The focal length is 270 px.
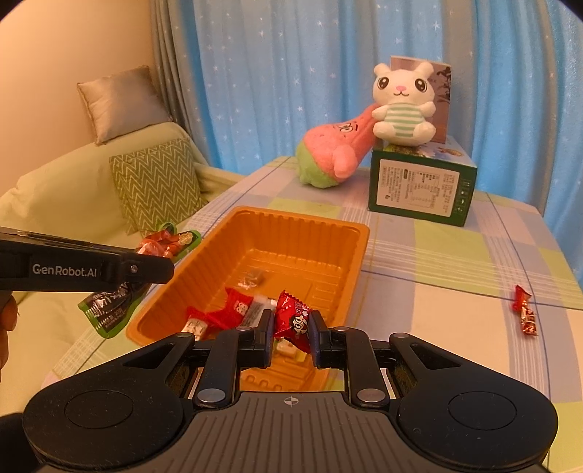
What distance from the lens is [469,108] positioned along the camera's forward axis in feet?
1.677

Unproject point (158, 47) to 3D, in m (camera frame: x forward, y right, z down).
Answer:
(1.074, -0.740, -1.152)

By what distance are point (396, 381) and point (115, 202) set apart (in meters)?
1.348

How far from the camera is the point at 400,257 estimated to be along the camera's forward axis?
410 mm

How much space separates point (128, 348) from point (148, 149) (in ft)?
3.559

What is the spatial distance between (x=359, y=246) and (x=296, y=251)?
0.370ft

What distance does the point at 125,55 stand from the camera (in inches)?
40.12

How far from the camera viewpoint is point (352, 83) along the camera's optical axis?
0.763m

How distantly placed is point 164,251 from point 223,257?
0.206 m

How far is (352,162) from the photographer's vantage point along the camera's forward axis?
520 millimetres

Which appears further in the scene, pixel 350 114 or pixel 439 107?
pixel 350 114

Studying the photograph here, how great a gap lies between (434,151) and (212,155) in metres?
1.224

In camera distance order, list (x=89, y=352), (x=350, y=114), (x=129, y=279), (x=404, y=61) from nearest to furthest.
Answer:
(x=129, y=279)
(x=89, y=352)
(x=404, y=61)
(x=350, y=114)

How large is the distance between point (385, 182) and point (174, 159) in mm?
996

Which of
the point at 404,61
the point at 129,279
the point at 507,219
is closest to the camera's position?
the point at 129,279

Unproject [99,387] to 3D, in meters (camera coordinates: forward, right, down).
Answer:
(0.050, -0.049, 0.035)

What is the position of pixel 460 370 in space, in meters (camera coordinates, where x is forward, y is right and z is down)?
(0.060, 0.047, 0.033)

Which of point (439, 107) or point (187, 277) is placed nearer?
point (187, 277)

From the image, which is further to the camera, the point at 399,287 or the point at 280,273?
the point at 280,273

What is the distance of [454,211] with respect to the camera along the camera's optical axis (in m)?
0.452

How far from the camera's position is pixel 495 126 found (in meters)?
0.564

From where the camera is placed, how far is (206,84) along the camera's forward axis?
1.109 meters

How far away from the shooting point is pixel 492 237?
431mm
